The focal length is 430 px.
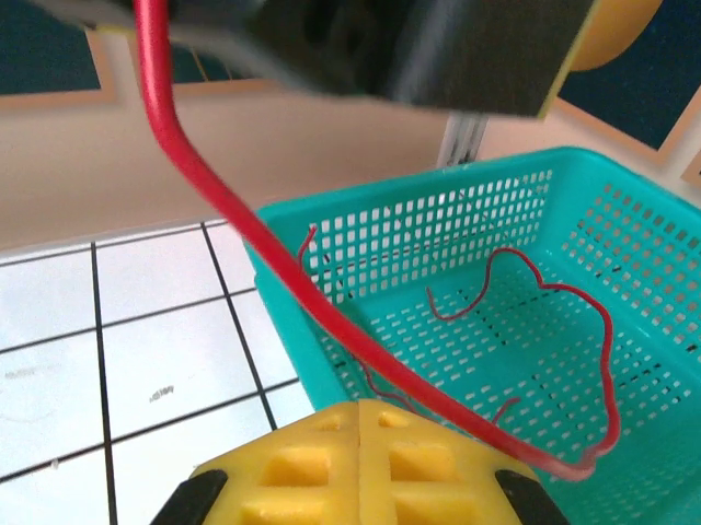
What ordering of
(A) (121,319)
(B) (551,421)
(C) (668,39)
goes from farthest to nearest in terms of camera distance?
1. (C) (668,39)
2. (A) (121,319)
3. (B) (551,421)

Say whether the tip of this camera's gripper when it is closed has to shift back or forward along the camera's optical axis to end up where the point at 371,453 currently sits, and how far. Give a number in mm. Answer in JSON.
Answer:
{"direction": "back", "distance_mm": 24}

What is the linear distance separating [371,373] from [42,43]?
380mm

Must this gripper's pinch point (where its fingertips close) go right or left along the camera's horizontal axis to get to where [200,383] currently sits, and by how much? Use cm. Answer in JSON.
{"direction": "left", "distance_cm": 10.9}

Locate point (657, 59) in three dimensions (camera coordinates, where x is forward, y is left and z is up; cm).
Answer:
(39.1, -28.1, 19.0)

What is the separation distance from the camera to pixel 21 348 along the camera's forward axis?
318 mm

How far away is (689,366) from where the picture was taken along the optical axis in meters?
0.351

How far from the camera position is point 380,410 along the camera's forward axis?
0.085m

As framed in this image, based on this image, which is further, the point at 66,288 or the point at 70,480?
the point at 66,288

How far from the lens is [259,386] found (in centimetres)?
31.2

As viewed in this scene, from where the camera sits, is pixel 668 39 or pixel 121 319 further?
pixel 668 39

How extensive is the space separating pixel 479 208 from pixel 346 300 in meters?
0.144

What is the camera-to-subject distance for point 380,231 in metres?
0.341

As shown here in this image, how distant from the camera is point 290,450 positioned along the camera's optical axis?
71 millimetres

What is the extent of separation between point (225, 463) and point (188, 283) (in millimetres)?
334

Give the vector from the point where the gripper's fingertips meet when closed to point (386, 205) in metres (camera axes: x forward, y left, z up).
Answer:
(0.238, -0.025, 0.082)

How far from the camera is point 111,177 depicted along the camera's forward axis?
1.445ft

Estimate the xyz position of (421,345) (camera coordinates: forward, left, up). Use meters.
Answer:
(0.350, -0.057, -0.063)

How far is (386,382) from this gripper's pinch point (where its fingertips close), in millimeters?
235

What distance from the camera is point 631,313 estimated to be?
38.6 cm

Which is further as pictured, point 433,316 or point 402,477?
point 433,316

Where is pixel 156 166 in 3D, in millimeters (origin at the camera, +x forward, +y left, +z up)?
(455, 205, 106)

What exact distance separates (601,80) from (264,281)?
415 mm

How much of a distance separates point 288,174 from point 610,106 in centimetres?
35.9

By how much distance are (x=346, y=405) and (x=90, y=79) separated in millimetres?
424

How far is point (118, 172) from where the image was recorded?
0.441 metres

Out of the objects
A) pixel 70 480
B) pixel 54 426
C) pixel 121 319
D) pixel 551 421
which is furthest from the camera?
pixel 121 319
